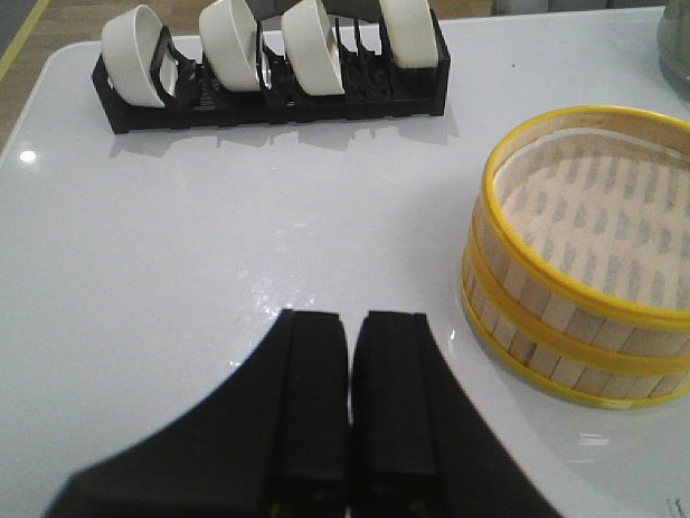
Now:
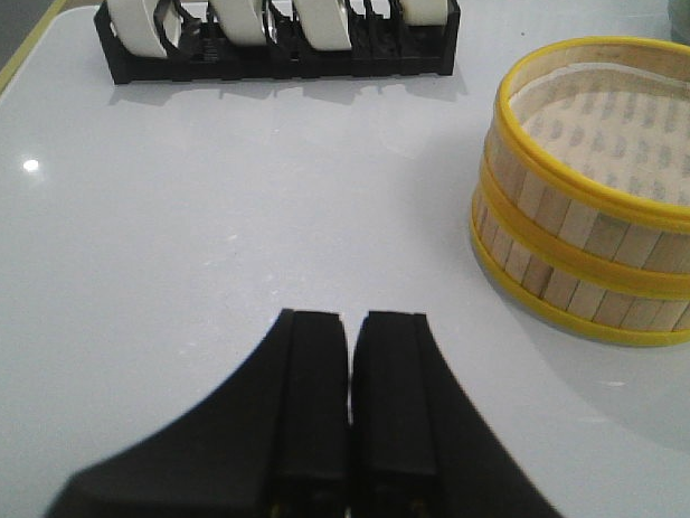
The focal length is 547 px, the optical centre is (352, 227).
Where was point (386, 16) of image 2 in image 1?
[378, 52]
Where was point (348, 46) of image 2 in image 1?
[341, 91]
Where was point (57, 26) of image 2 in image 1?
[54, 67]
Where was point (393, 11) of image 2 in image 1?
[384, 49]
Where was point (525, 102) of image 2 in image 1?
[510, 172]
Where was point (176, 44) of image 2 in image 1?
[172, 91]
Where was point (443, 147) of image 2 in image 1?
[435, 196]
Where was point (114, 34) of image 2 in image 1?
[111, 87]
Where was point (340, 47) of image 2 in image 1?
[333, 92]
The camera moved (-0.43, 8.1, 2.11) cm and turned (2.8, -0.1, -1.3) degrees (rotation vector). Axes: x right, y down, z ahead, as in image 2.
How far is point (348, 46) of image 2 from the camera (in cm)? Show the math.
Match in image 1: (341, 91)
Lens distortion: small
With the camera's turn undone = (341, 91) rotated by (-2.8, 0.1, 1.3) degrees = (345, 119)
Shift in y = 119 − 46 = 73 px
Pixels from centre = 119 − 227 = -108 px
Depth = (focal length × move down − pixels from centre × move ahead) / shift = (547 × 8.1 − (-108) × 2.11) / 73 = (4430.7 − (-227.88)) / 73 = 4658.58 / 73 = 63.8 cm
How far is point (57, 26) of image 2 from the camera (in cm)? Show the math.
Match in image 1: (54, 67)
Lens distortion: small
With the camera's turn undone = (54, 67) rotated by (-2.8, 0.1, 1.3) degrees = (63, 89)
Shift in y = 89 − 26 = 63 px
Pixels from centre = 89 − 227 = -138 px
Depth = (focal length × move down − pixels from centre × move ahead) / shift = (547 × 8.1 − (-138) × 2.11) / 63 = (4430.7 − (-291.18)) / 63 = 4721.88 / 63 = 75.0 cm
